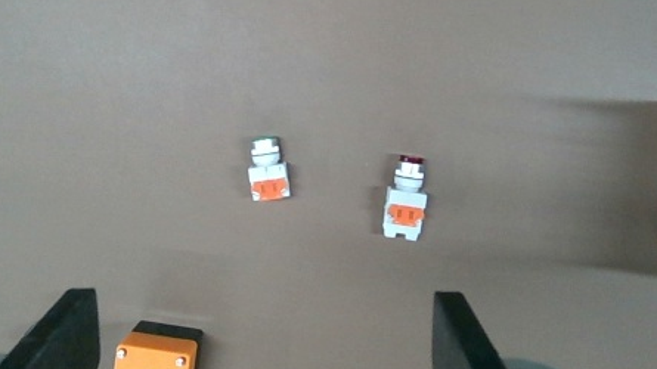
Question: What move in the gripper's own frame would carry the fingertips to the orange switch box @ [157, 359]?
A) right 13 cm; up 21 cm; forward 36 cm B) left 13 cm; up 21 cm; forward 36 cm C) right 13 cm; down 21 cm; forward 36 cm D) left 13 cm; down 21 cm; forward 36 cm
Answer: D

